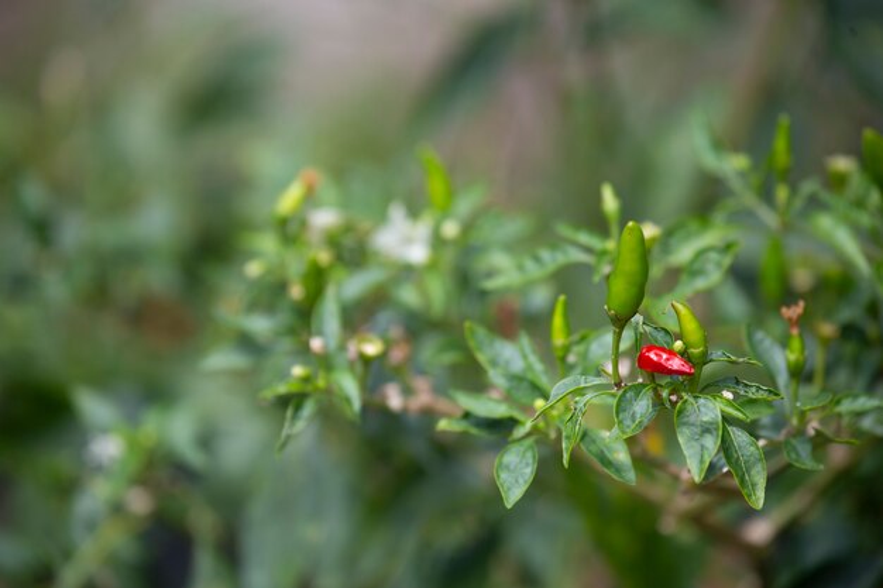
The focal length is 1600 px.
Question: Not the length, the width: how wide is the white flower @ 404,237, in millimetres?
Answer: 20 millimetres

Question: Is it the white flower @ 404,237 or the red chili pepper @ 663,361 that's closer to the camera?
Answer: the red chili pepper

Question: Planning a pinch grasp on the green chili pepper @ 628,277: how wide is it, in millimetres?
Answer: 10 millimetres

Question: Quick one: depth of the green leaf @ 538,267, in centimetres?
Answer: 49.1 centimetres

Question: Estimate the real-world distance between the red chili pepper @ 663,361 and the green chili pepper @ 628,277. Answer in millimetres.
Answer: 24 millimetres

